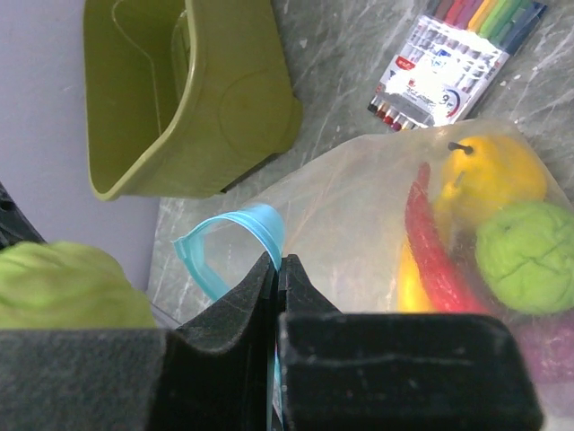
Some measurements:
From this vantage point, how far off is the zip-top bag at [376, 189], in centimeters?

40.0

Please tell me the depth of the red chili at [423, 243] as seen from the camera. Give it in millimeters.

276

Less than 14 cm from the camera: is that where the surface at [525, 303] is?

No

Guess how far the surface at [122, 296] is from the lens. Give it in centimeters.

17.2

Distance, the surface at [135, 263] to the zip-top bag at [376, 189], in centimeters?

52.1

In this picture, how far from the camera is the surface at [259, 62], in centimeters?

42.6

